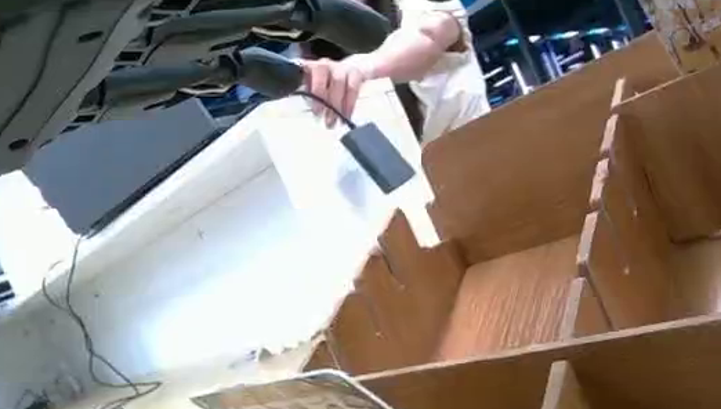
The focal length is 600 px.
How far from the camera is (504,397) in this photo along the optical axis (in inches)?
5.46

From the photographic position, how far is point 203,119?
1.880 ft

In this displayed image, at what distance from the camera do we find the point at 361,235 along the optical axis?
1.843 feet

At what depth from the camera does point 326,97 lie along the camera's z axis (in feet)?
1.902

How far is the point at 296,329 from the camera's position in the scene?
2.366 ft
